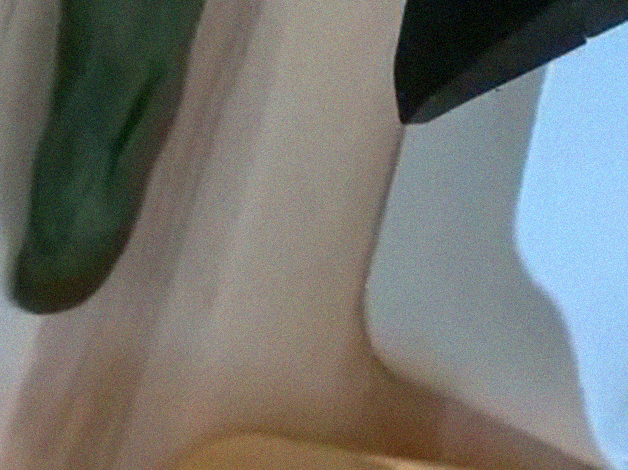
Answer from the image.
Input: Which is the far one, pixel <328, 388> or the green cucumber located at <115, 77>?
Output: The more distant is pixel <328, 388>.
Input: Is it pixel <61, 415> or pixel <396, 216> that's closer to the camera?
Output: Pixel <61, 415> is nearer the lens.
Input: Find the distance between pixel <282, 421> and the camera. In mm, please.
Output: The depth is 194mm.
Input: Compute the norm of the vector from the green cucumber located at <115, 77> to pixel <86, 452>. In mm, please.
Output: roughly 93mm
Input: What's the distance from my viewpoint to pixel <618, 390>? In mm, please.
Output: It's 261mm away.
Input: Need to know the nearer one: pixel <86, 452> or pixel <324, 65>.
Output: Going with pixel <86, 452>.
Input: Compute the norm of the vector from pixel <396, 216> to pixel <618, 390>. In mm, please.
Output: The distance is about 119mm.
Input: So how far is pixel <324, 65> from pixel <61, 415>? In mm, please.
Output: 122mm
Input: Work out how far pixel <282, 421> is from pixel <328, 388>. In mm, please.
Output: About 17mm apart.
